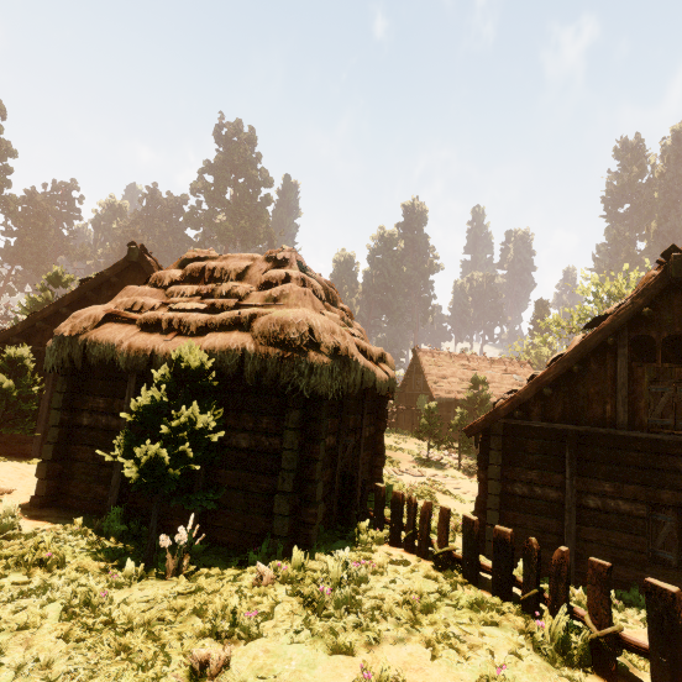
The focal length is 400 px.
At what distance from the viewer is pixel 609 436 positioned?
9.11 metres

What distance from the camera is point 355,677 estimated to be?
3591 millimetres

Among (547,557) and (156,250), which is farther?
(156,250)

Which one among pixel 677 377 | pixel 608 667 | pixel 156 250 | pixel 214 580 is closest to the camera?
pixel 608 667

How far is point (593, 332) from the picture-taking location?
9423 millimetres

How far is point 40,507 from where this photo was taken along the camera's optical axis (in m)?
8.59

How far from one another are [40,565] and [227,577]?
9.01 feet

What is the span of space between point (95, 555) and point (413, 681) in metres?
5.41

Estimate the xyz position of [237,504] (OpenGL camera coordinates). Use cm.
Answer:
(-194, -311, -758)

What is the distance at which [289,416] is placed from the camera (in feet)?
23.6

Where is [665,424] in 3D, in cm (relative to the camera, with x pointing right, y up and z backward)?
(762, -196, -893)

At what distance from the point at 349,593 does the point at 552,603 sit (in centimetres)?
240

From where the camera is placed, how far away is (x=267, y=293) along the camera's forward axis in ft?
28.3

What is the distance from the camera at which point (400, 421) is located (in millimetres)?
39356

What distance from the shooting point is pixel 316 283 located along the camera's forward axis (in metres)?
9.55

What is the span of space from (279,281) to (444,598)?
6.65 metres

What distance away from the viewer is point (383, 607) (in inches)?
186

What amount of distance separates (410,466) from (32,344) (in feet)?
58.8

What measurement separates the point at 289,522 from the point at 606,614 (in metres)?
4.68

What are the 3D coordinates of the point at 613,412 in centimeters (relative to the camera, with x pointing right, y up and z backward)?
(671, -176, -942)

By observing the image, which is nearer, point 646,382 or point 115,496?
point 115,496

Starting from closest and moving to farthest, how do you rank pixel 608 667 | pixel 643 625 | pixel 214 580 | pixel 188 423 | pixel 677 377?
pixel 608 667 → pixel 214 580 → pixel 188 423 → pixel 643 625 → pixel 677 377

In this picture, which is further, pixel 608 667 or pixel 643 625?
pixel 643 625
